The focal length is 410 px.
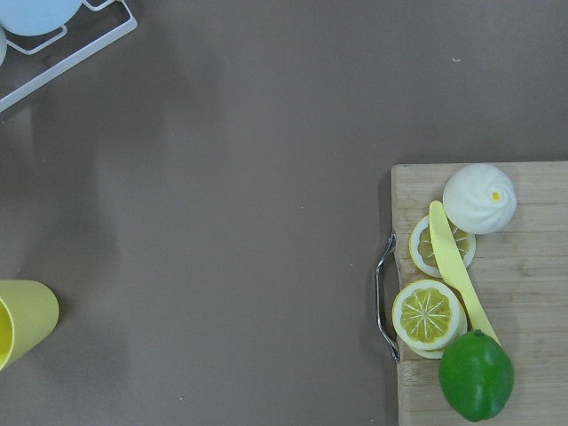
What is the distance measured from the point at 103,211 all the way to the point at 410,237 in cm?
27.7

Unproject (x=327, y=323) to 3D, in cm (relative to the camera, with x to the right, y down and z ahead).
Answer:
(3.9, 9.8, 37.5)

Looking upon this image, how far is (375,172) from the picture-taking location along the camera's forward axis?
1.251 feet

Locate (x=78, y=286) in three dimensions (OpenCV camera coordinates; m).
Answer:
(-0.186, 0.064, 0.373)

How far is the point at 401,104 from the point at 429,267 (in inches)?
5.98

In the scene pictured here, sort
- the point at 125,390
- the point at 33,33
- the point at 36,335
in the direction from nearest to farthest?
1. the point at 33,33
2. the point at 36,335
3. the point at 125,390

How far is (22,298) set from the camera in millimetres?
322

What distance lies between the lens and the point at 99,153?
378mm

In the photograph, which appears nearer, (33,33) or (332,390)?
(33,33)

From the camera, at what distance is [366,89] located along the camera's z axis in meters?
0.384

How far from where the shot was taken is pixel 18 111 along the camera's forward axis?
37.8 cm

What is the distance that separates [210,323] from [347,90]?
0.815 feet

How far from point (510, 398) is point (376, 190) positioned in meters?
0.218

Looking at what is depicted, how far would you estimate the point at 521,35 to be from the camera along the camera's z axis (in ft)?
1.273

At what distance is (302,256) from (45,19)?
27.6 centimetres

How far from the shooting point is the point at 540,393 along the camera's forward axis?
36.4 centimetres

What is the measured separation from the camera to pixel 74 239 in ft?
1.228

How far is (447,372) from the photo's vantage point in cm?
33.0

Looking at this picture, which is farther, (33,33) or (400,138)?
(400,138)

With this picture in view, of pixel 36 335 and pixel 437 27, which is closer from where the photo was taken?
pixel 36 335

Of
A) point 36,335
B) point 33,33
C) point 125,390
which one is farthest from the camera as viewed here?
point 125,390

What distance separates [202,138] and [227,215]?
0.075m

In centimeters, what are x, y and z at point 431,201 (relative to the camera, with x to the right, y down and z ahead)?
(13.1, -1.3, 36.6)
